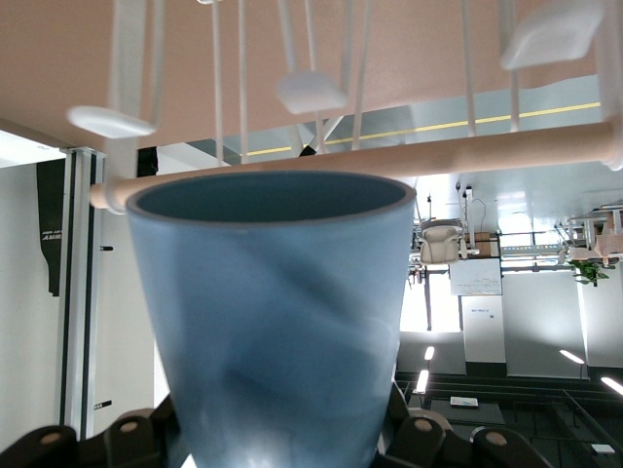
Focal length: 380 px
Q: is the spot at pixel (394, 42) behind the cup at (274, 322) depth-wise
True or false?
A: True.
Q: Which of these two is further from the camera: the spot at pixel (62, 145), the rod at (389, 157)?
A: The spot at pixel (62, 145).
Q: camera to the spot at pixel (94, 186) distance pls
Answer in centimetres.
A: Roughly 19.4 cm.
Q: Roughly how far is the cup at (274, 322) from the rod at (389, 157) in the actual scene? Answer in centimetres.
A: Roughly 8.7 cm.
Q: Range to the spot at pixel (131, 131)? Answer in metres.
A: Roughly 0.148 m.
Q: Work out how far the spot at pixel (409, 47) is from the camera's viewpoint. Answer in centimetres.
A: Roughly 35.5 cm.
